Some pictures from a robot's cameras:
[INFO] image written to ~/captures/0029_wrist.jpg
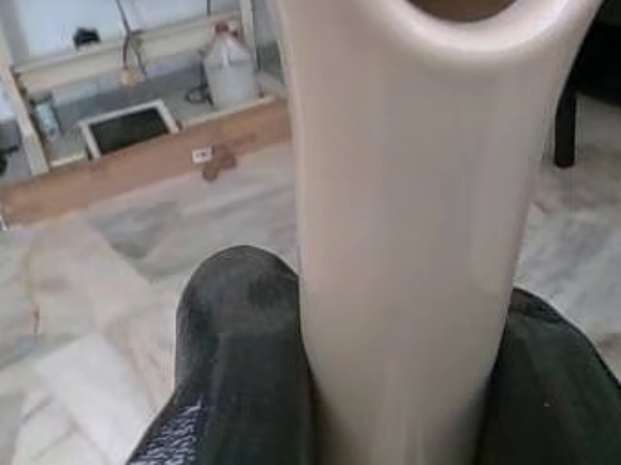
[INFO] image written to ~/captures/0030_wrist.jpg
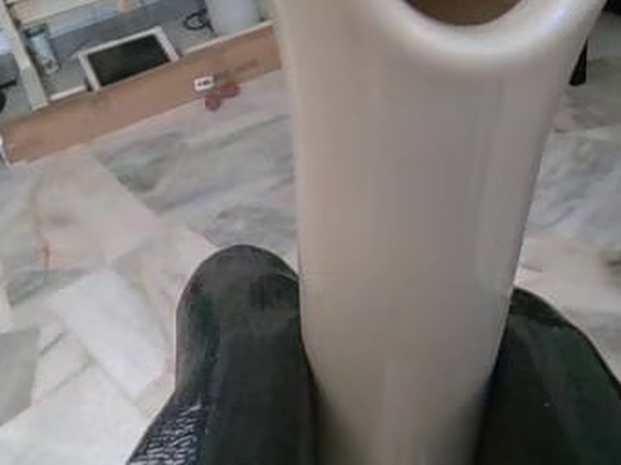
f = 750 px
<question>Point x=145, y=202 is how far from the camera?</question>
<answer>Approximately 149.6 centimeters.</answer>
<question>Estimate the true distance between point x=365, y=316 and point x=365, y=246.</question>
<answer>It's about 0.7 centimeters.</answer>
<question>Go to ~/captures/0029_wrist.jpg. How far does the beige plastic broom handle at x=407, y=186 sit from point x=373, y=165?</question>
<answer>Approximately 0.3 centimeters.</answer>
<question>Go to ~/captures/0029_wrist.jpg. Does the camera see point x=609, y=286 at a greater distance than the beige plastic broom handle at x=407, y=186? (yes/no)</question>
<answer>yes</answer>
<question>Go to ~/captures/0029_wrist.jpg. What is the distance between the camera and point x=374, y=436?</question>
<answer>The camera is 7.7 centimeters from point x=374, y=436.</answer>
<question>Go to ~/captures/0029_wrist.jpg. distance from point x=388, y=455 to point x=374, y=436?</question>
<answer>Around 0.3 centimeters.</answer>
